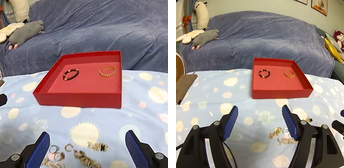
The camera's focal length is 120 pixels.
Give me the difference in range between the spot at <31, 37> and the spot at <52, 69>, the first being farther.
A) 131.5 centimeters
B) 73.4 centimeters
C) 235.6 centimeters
B) 73.4 centimeters
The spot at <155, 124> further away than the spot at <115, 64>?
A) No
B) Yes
A) No
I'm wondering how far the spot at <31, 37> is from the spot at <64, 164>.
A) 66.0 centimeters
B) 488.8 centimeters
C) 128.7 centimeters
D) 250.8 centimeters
C) 128.7 centimeters
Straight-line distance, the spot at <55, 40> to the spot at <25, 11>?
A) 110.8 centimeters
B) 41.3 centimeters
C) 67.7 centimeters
A) 110.8 centimeters
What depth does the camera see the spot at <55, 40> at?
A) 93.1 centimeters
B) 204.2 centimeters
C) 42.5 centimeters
A) 93.1 centimeters
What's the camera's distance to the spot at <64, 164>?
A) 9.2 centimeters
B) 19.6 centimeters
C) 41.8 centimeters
B) 19.6 centimeters
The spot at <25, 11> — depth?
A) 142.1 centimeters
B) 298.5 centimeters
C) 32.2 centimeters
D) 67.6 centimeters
A) 142.1 centimeters
